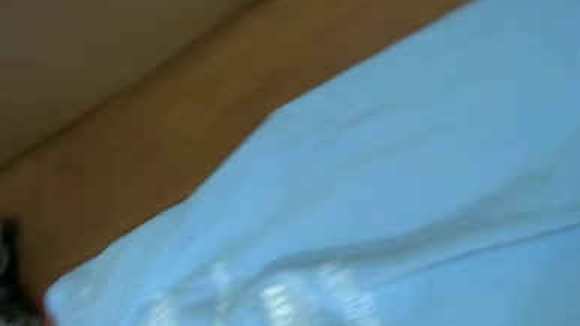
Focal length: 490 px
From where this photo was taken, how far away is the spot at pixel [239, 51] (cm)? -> 43.7
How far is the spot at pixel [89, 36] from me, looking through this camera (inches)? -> 17.2
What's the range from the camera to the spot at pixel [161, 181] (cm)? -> 49.6
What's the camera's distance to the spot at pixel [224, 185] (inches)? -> 17.2
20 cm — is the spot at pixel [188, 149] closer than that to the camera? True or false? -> false
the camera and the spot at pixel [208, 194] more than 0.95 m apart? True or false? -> false
